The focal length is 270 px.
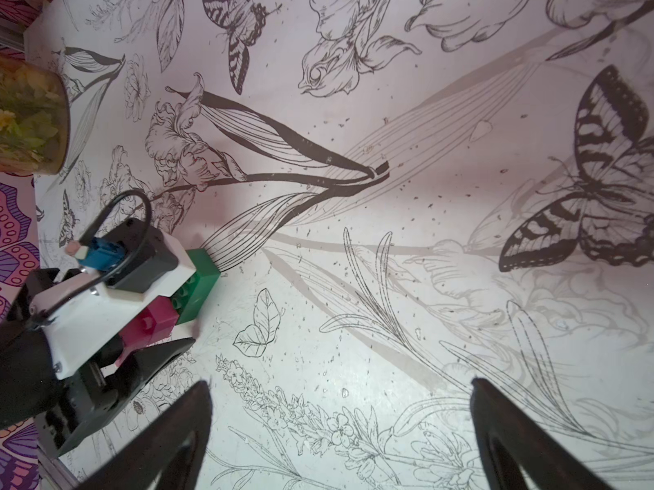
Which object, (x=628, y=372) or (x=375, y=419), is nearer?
(x=628, y=372)

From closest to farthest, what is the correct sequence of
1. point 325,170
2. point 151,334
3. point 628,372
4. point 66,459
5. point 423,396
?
point 628,372 → point 423,396 → point 325,170 → point 151,334 → point 66,459

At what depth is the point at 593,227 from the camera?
4.58 inches

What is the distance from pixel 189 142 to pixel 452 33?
23.4 cm

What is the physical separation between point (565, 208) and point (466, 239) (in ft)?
0.143

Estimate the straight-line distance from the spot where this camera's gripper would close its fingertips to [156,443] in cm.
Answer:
5.4

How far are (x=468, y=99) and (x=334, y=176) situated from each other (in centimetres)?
8.7

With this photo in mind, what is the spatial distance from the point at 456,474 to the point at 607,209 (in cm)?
15.1

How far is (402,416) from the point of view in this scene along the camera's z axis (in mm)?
171

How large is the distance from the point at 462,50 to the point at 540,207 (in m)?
0.085

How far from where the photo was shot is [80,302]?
16.1 cm

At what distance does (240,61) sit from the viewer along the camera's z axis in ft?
0.735

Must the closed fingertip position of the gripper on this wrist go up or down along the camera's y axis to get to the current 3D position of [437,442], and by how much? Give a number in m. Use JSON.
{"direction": "down", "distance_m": 0.059}

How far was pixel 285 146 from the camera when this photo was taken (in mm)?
206

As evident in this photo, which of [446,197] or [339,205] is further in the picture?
[339,205]

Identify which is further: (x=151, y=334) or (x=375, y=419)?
(x=151, y=334)

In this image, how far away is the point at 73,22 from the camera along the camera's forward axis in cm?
38.7

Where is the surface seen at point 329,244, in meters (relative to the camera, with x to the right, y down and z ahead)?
(0.002, 0.000, 0.191)

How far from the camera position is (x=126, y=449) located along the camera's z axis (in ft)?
0.231

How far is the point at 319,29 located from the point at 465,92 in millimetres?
108

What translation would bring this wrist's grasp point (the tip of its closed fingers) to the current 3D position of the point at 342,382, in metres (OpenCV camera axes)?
(0.006, 0.040, 0.097)

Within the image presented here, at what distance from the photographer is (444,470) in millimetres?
160

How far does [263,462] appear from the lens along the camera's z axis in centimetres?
24.1

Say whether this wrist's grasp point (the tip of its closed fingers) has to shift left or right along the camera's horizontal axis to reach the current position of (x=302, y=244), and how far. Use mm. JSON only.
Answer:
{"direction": "left", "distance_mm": 23}

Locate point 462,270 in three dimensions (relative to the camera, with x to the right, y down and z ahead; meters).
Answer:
(0.074, 0.013, 0.147)

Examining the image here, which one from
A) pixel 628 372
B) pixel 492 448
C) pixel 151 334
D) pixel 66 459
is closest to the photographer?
pixel 492 448

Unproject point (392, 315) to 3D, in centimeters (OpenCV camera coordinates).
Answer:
(4.1, 4.1, 17.0)
